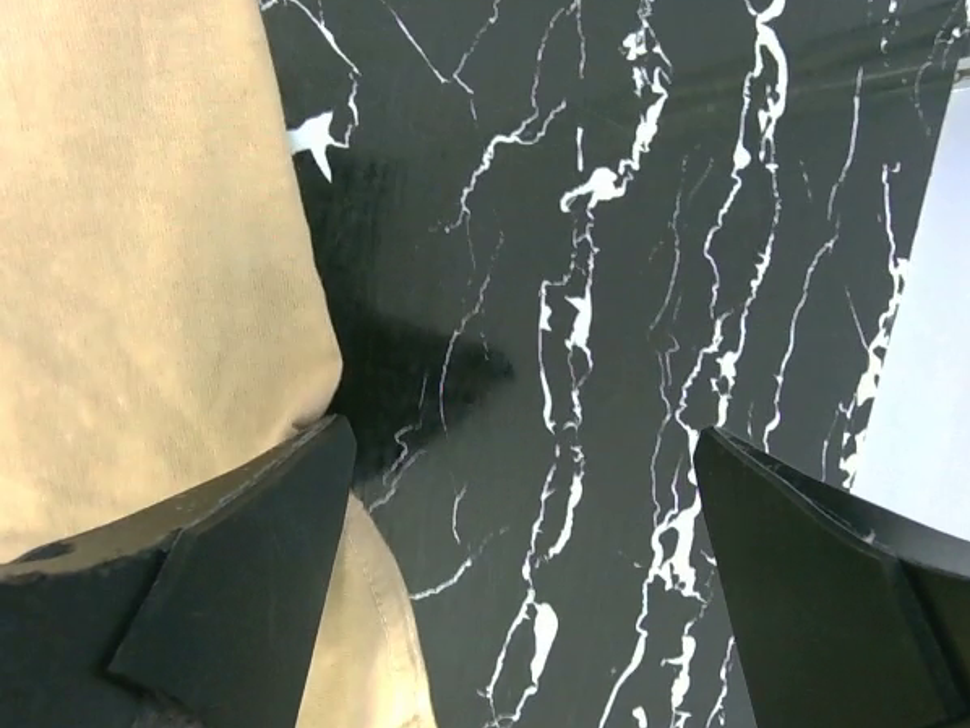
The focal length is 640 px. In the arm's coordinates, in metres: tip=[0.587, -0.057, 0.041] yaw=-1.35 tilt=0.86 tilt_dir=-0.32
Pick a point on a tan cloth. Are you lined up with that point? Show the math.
Tan cloth: at (167, 342)
Going straight down, the gripper lands at: (466, 416)
Error right in the picture ≈ -0.070 m
Error up in the picture ≈ 0.026 m
Picture right, in the arm's axes = (cos(yaw), sin(yaw)) = (cos(-1.35), sin(-1.35)) = (0.219, -0.976)
Picture up, in the arm's axes = (-sin(yaw), cos(yaw)) = (0.976, 0.219)
Move = error right × picture right + error up × picture up = -0.070 × (0.219, -0.976) + 0.026 × (0.976, 0.219) = (0.010, 0.074) m
New position = tip + move = (0.587, -0.057) + (0.010, 0.074) = (0.597, 0.017) m
Distance to move = √(0.010² + 0.074²) = 0.075 m
Lined up (within 0.02 m)? 0.075 ≥ 0.02, so no
